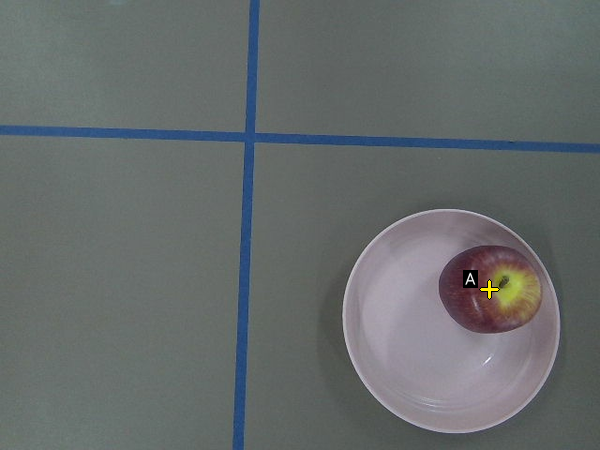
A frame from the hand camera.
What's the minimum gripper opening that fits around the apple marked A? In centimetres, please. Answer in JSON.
{"answer_cm": 7.8}

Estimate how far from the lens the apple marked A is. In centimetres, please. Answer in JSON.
{"answer_cm": 35.4}

